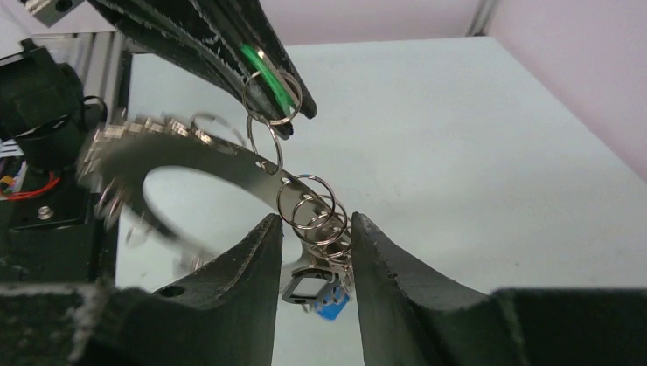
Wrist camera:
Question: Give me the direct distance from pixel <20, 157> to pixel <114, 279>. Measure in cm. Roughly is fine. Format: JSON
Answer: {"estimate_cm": 22}

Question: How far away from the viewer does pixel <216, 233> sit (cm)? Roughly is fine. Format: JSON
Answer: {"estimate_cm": 42}

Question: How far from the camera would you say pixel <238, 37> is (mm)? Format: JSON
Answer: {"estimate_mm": 107}

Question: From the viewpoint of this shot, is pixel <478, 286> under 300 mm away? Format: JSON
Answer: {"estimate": false}

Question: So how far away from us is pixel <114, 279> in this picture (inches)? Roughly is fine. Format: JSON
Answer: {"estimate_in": 15}

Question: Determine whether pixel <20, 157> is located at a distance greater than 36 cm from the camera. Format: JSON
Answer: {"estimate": true}

